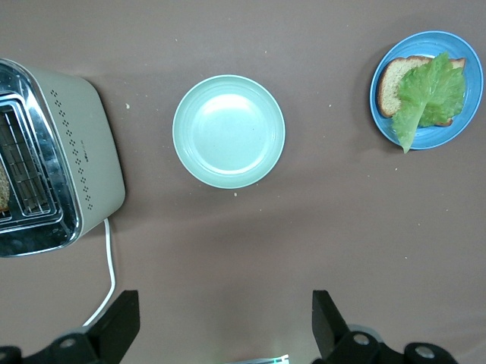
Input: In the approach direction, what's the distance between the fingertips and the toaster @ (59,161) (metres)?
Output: 0.21
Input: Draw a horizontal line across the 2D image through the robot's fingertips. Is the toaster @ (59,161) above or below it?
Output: above
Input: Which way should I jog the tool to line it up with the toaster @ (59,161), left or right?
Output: left
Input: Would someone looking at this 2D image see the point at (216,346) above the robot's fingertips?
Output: no
